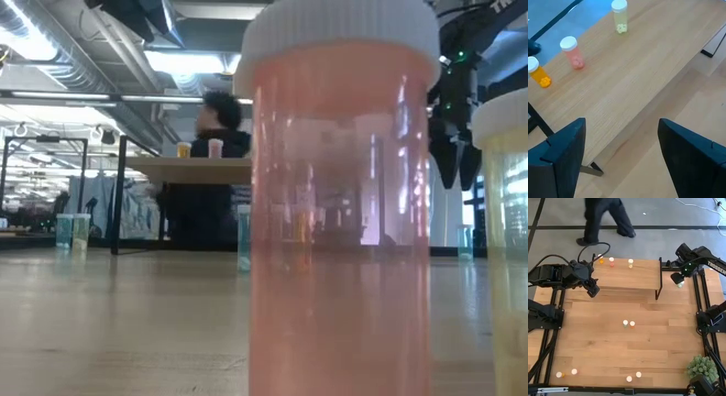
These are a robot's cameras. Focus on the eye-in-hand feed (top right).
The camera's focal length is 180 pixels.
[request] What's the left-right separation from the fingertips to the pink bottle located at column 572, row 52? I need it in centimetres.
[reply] left 6.2
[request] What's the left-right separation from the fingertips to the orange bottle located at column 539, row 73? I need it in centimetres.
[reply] left 11.8
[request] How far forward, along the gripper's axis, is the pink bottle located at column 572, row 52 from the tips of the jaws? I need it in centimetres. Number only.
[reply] 20.7
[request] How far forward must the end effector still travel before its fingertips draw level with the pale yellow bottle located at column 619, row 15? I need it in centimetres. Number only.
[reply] 25.2
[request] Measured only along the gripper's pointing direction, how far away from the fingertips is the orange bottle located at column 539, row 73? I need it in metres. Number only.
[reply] 0.202
